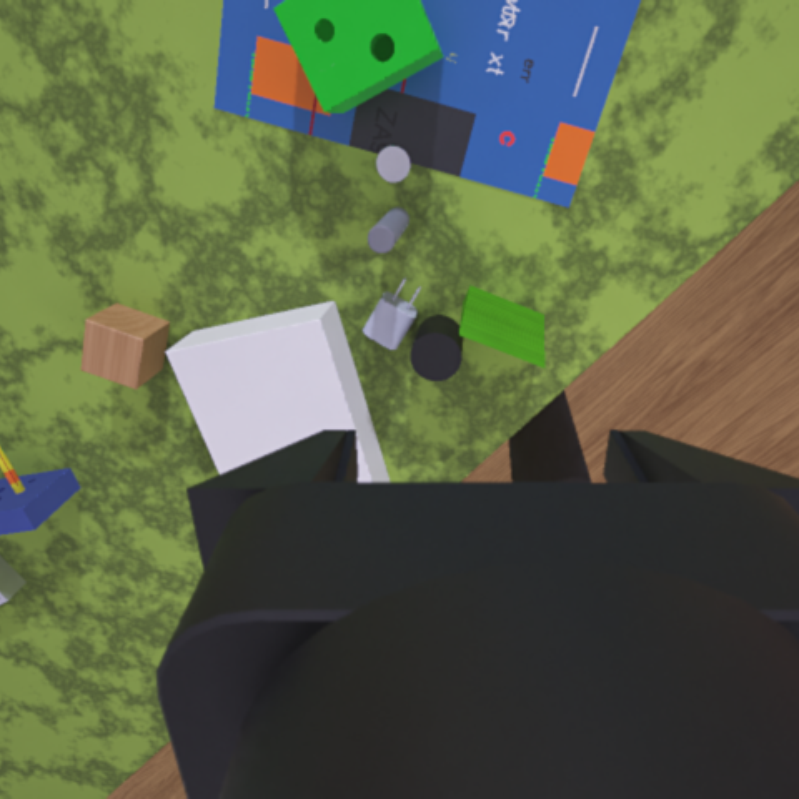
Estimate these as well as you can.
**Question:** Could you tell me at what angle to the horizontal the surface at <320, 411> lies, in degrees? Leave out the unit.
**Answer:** 0

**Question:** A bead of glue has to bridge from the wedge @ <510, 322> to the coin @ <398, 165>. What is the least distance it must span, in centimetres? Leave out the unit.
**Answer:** 9.1

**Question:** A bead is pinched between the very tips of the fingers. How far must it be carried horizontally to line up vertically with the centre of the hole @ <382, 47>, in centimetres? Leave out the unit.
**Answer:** 12.9

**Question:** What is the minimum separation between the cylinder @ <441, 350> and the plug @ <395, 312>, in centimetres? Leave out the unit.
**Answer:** 0.7

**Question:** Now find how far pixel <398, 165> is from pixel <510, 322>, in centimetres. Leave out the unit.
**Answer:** 13.7

